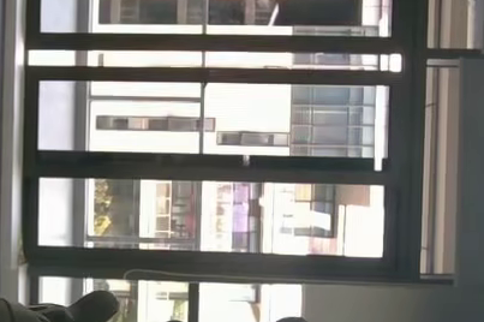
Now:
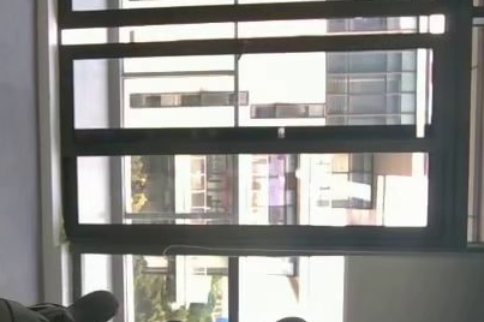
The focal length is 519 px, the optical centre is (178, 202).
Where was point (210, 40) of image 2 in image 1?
[178, 67]
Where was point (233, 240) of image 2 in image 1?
[195, 266]
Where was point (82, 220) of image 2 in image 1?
[42, 242]
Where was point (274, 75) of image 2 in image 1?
[240, 103]
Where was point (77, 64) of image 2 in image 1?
[43, 85]
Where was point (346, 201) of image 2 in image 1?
[308, 229]
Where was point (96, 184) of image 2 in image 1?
[58, 205]
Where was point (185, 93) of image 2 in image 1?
[152, 117]
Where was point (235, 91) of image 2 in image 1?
[202, 118]
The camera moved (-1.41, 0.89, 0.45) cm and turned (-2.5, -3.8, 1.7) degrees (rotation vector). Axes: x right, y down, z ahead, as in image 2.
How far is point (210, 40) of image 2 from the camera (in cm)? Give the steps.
Match in image 1: (178, 67)
Lens distortion: small
Corrected for the turn = (178, 67) rotated by (2.5, 3.8, -1.7) degrees = (208, 42)
Disparity in x = 208 - 210 = -2 px, too small to triangulate
Depth by eye ≈ 282.6 cm
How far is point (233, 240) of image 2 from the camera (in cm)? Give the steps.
Match in image 1: (195, 266)
Lens distortion: small
Corrected for the turn = (195, 266) rotated by (2.5, 3.8, -1.7) degrees = (231, 242)
Disparity in x = 231 - 233 = -2 px, too small to triangulate
Depth by eye ≈ 279.8 cm
